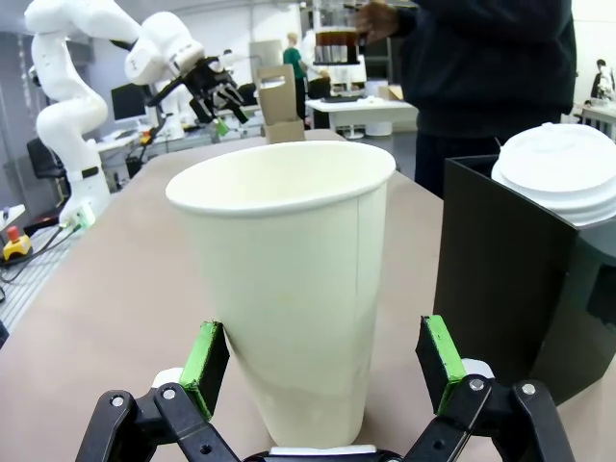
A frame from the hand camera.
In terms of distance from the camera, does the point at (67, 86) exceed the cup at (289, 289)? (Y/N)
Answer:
Y.
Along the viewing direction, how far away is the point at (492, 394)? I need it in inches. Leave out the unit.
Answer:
3.4
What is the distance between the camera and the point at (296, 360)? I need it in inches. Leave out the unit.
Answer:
4.8
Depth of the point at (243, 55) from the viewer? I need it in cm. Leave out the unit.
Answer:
568.2
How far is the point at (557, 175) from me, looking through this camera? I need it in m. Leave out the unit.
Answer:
0.145
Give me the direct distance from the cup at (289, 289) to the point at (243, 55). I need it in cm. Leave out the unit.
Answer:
660.7
